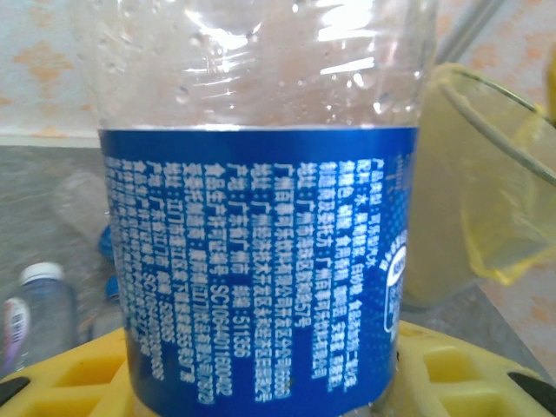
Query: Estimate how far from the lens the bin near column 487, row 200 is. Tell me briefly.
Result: The bin near column 487, row 200 has a depth from the camera of 352 millimeters.
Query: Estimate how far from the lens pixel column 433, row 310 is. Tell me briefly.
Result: Pixel column 433, row 310 has a depth from the camera of 548 millimeters.
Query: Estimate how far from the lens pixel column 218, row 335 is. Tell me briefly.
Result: Pixel column 218, row 335 has a depth from the camera of 48 millimeters.
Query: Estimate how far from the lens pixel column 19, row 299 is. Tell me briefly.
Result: Pixel column 19, row 299 has a depth from the camera of 289 millimeters.
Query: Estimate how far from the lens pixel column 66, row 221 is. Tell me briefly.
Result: Pixel column 66, row 221 has a depth from the camera of 405 millimeters.
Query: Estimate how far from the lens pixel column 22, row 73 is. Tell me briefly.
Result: Pixel column 22, row 73 has a depth from the camera of 427 millimeters.
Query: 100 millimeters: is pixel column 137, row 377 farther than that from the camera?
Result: No.
